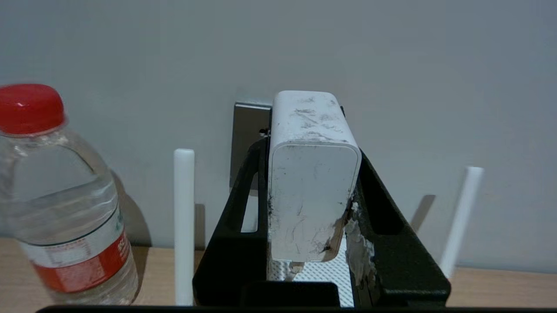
Operator: What's the actual width across the adapter near <311, 187>?
Robot: Close to 29 mm.
Operator: Tell me how far into the scene the adapter near <311, 187> sits, measured from the camera.
Robot: Approximately 94 mm.
Operator: How long is the adapter near <311, 187> please?
Robot: About 70 mm, I think.
